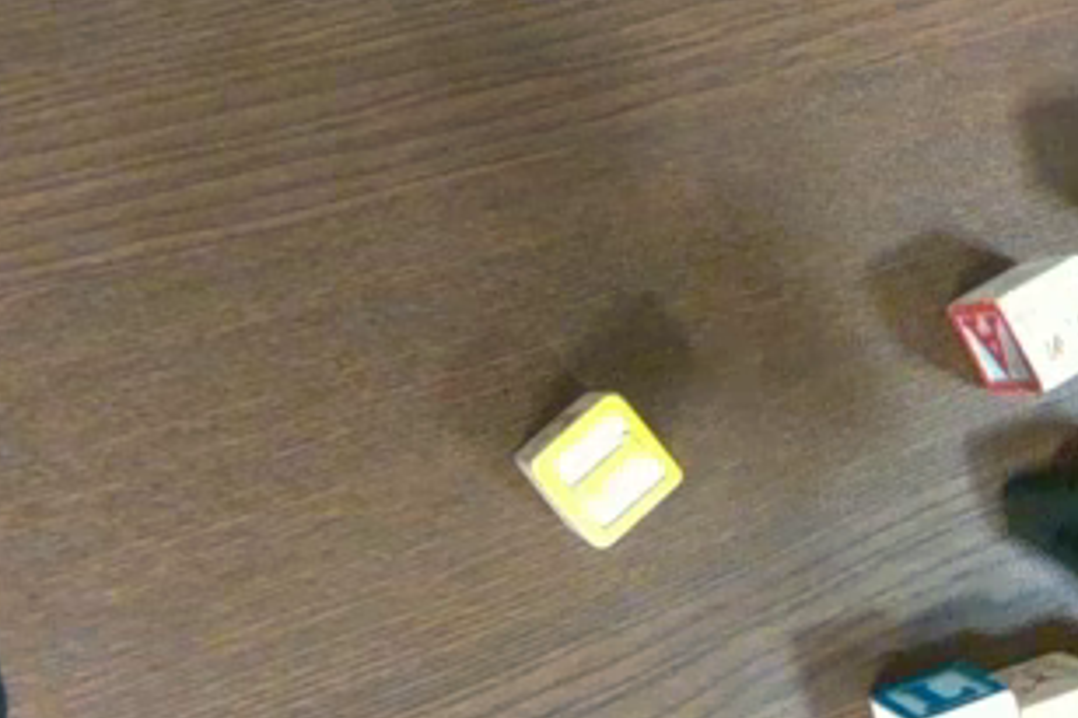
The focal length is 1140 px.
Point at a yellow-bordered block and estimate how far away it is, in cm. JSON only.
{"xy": [603, 471], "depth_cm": 29.3}
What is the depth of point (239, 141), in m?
0.32
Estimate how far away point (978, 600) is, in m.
0.34
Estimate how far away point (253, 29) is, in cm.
32.2
